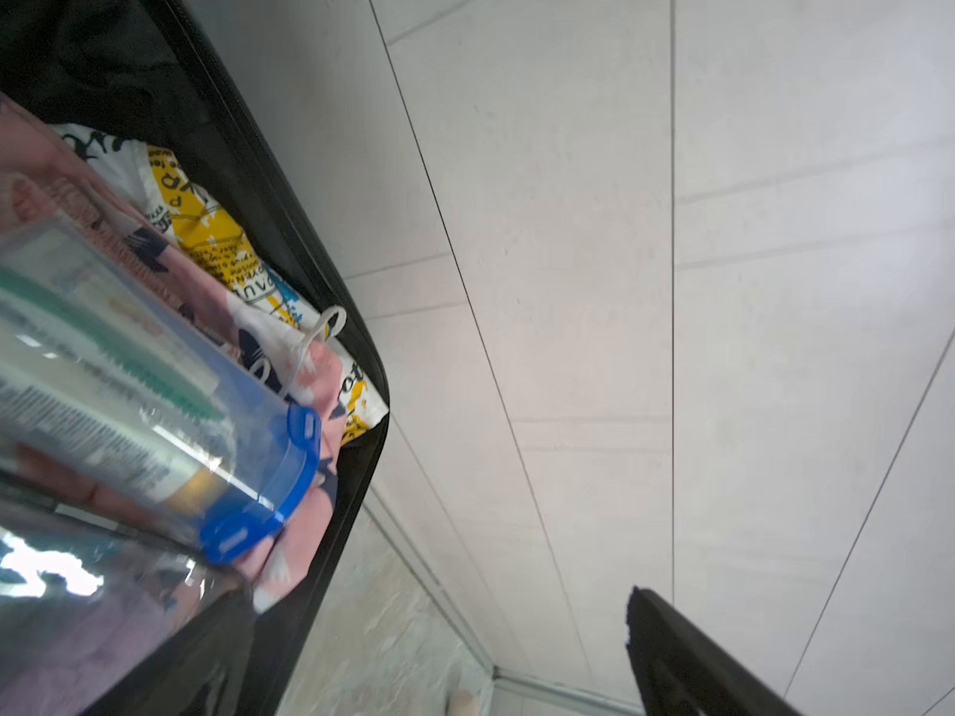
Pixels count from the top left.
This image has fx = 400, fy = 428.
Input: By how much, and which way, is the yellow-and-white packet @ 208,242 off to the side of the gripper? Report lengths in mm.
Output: left 122 mm
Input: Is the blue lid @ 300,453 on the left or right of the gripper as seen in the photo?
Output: left
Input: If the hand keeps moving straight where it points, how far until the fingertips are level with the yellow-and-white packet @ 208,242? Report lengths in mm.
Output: 163 mm
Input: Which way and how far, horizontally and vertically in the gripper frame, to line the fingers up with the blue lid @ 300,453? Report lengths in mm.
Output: left 78 mm; down 51 mm
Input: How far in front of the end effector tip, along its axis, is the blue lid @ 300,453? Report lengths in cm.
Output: 12.7 cm
